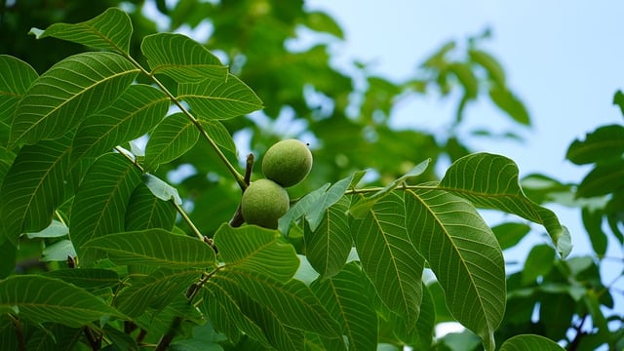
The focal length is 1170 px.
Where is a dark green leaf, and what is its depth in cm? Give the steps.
Location: (155, 249)
Edges: (85, 243), (214, 254)
Size in the image = √((214 - 85)² + (254 - 243)²) = 129 px
True size ≈ 10.2 cm
Depth = focal length × true size / size in the image = 1170 × 10.2 / 129 = 92.5 cm
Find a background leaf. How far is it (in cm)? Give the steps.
Location: (70, 95)
Edges: (11, 133), (126, 59)
Size in the image = √((126 - 11)² + (133 - 59)²) = 137 px
True size ≈ 11.4 cm
Depth = focal length × true size / size in the image = 1170 × 11.4 / 137 = 97.4 cm
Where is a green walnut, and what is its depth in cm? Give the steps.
Location: (287, 162)
Edges: (263, 173), (310, 152)
Size in the image = √((310 - 263)² + (173 - 152)²) = 51 px
True size ≈ 4.5 cm
Depth = focal length × true size / size in the image = 1170 × 4.5 / 51 = 103.2 cm
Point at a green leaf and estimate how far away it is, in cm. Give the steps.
Location: (391, 256)
Edges: (376, 202), (409, 328)
Size in the image = √((409 - 376)² + (328 - 202)²) = 130 px
True size ≈ 11.1 cm
Depth = focal length × true size / size in the image = 1170 × 11.1 / 130 = 99.9 cm
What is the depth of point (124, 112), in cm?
102.8
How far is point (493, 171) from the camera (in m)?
0.969
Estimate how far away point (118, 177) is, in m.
1.061
